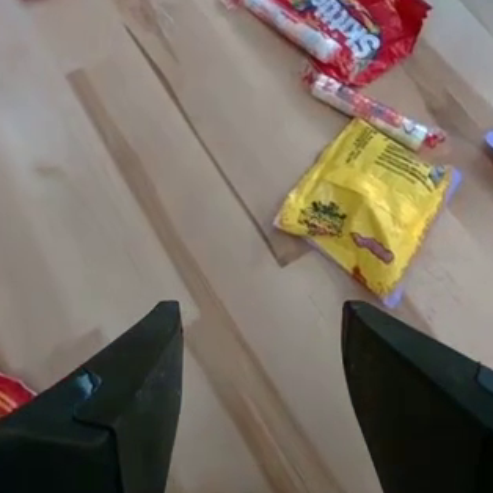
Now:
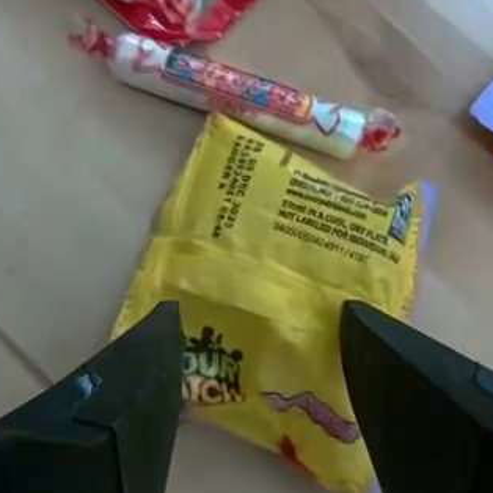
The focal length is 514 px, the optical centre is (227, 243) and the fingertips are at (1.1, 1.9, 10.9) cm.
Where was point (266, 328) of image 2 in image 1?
[361, 199]
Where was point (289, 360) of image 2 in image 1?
[369, 217]
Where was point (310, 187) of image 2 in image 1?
[395, 150]
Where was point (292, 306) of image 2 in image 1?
[376, 195]
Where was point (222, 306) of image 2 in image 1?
[343, 188]
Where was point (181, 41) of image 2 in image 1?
[346, 82]
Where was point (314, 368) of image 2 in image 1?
[380, 225]
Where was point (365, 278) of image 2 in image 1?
[413, 192]
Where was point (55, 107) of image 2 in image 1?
[281, 102]
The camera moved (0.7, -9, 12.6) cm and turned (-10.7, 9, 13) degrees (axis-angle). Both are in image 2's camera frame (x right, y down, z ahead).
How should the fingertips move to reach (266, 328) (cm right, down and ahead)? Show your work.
In image 1: (361, 199)
Lens distortion: small
Without the rotation = (361, 199) rotated by (10.7, -9, -13) degrees = (257, 82)
Disparity in y = 82 − 328 = -246 px
Pixels from centre = 82 − 243 = -161 px
Depth = (focal length × move down − pixels from centre × move ahead) / disparity = (514 × (-9) − (-161) × 12.6) / (-246) = (-4626 − (-2028.6)) / (-246) = -2597.4 / (-246) = 10.6 cm
Right of the camera = (x − centre x) × depth / focal length = (266 − 227) × 10.6 / 514 = 0.8 cm
Down from the camera = (y − centre y) × depth / focal length = (328 − 243) × 10.6 / 514 = 1.8 cm
From the fingertips = (right, down, depth) − fingertips = (0.8, 1.8, 10.6) − (1.1, 1.9, 10.9) = (-0.3, -0.1, -0.3) cm
Between the fingers? yes
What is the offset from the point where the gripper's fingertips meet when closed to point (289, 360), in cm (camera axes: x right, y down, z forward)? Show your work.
In image 1: (369, 217)
Lens distortion: small
Without the rotation = (369, 217) rotated by (10.7, -9, -13) degrees = (268, 99)
Disparity in y = 99 − 360 = -261 px
Pixels from centre = 99 − 243 = -144 px
Depth = (focal length × move down − pixels from centre × move ahead) / disparity = (514 × (-9) − (-144) × 12.6) / (-261) = (-4626 − (-1814.4)) / (-261) = -2811.6 / (-261) = 10.8 cm
Right of the camera = (x − centre x) × depth / focal length = (289 − 227) × 10.8 / 514 = 1.3 cm
Down from the camera = (y − centre y) × depth / focal length = (360 − 243) × 10.8 / 514 = 2.5 cm
From the fingertips = (right, down, depth) − fingertips = (1.3, 2.5, 10.8) − (1.1, 1.9, 10.9) = (0.2, 0.6, -0.1) cm
Between the fingers? yes
